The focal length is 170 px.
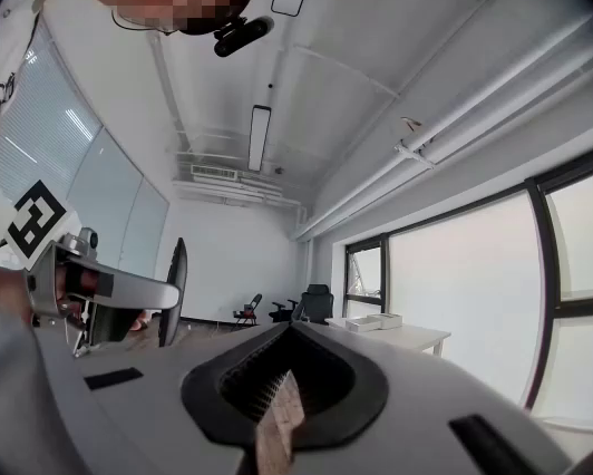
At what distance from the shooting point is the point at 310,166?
314.9cm

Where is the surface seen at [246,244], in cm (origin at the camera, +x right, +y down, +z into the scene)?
(-107.7, 15.7, 355.0)

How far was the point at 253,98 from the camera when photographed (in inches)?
75.25

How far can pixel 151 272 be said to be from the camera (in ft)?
8.266

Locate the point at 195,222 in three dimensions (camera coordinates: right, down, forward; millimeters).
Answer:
(-2212, -337, 3337)

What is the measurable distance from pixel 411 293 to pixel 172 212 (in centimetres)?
440.0

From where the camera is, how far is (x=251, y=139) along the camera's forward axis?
195.9 cm

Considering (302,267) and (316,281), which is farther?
(302,267)

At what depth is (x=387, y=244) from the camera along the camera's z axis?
2041 millimetres

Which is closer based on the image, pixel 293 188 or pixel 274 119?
pixel 274 119

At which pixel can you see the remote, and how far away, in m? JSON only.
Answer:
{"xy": [173, 290], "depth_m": 0.137}

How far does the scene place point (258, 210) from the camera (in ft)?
12.459

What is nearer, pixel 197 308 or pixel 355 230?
pixel 355 230

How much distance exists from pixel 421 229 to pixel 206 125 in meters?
3.467

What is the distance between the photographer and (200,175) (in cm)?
286.5

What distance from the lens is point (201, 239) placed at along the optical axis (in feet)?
10.818

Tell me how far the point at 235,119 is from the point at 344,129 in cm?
170.2

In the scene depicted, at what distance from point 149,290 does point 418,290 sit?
2.091 m
